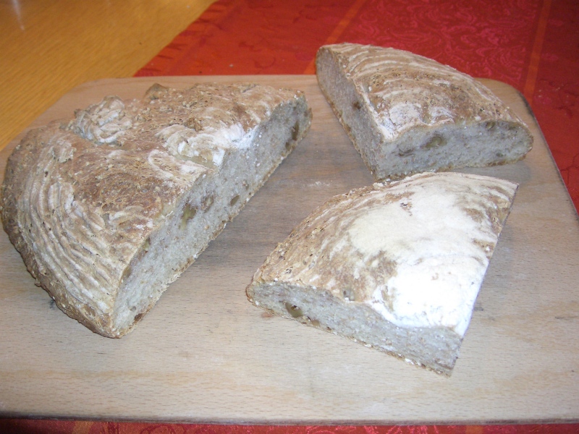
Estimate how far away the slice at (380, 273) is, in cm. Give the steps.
Edge pixels: (254, 273), (461, 346)
Physical size ≈ 13.7 cm
Apparent size = sqrt((461 - 254)^2 + (346 - 273)^2) = 219 px
Focal length ≈ 650 px
Depth = focal length * physical size / apparent size = 650 * 13.7 / 219 = 40.7 cm
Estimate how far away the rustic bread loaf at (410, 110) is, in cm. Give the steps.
Edge pixels: (317, 52), (531, 147)
Physical size ≈ 18.3 cm
Apparent size = sqrt((531 - 317)^2 + (147 - 52)^2) = 234 px
Depth = focal length * physical size / apparent size = 650 * 18.3 / 234 = 50.8 cm
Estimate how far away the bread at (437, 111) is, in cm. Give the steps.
Edge pixels: (317, 52), (531, 149)
Physical size ≈ 18.3 cm
Apparent size = sqrt((531 - 317)^2 + (149 - 52)^2) = 235 px
Depth = focal length * physical size / apparent size = 650 * 18.3 / 235 = 50.6 cm
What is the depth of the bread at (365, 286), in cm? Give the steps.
Edge pixels: (254, 273), (461, 346)
Physical size ≈ 13.6 cm
Apparent size = sqrt((461 - 254)^2 + (346 - 273)^2) = 219 px
Depth = focal length * physical size / apparent size = 650 * 13.6 / 219 = 40.4 cm
